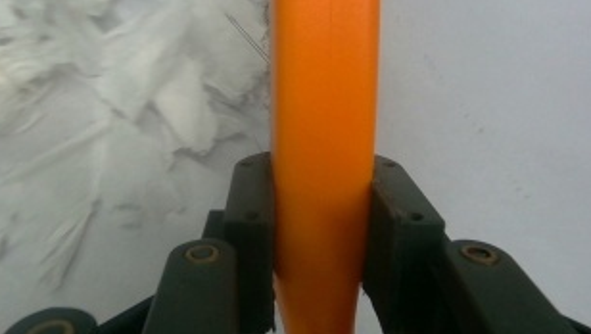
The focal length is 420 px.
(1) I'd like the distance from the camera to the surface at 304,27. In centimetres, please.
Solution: 8.1
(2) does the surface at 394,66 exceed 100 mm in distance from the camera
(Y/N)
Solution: Y
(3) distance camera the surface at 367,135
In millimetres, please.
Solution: 87
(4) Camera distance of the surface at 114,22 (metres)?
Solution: 0.183
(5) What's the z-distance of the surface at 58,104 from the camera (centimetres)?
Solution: 18.2
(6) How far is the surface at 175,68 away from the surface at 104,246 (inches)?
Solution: 3.3
